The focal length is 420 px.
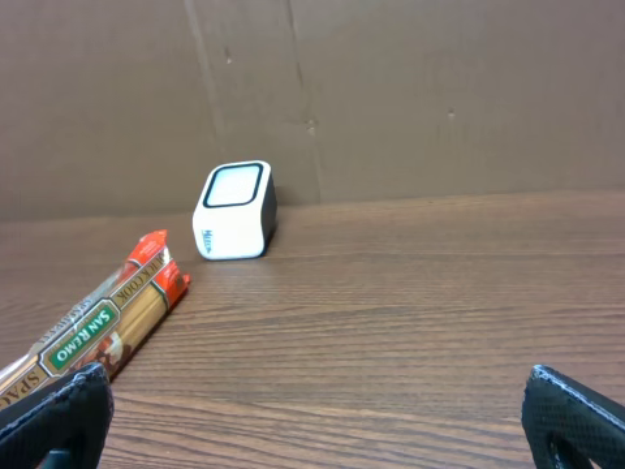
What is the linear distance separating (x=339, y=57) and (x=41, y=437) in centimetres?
55.8

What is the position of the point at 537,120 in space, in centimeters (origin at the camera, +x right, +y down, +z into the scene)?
(28.6, -14.5, 53.1)

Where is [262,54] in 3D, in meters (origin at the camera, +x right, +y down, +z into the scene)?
(-0.068, -0.247, 0.577)

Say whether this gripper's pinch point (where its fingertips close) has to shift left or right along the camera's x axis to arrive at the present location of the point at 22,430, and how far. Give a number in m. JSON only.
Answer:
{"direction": "left", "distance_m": 0.047}

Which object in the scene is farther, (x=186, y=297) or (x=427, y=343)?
(x=186, y=297)

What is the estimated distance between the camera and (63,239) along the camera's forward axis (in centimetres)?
69.3

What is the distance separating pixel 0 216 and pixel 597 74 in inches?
41.45

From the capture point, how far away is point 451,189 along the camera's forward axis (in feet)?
1.971

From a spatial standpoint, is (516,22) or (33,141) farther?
(33,141)

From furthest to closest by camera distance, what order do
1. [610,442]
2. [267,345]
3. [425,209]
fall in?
[425,209] > [267,345] > [610,442]

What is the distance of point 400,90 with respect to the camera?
55.5cm

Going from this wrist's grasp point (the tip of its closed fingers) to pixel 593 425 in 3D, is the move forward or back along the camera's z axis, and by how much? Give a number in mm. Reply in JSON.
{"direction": "back", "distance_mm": 23}

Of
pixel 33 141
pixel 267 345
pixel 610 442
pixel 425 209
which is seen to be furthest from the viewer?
pixel 33 141

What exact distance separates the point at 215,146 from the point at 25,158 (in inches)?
15.33

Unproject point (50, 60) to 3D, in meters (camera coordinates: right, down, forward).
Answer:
(-0.413, -0.274, 0.662)

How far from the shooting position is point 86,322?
35.8 cm

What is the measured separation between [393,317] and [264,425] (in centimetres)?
15.0

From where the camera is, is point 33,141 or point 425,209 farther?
point 33,141

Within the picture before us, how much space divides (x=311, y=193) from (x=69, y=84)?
42.6 cm

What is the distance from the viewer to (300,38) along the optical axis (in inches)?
21.84

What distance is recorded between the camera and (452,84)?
536 millimetres

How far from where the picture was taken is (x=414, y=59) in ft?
1.748

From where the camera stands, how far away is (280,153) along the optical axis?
639 millimetres

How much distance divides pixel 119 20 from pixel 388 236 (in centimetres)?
49.1

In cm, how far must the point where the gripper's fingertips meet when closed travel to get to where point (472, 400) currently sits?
24.2

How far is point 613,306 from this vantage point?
0.352 m

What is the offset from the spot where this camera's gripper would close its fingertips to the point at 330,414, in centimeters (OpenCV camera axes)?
(1.2, 9.5, 20.8)
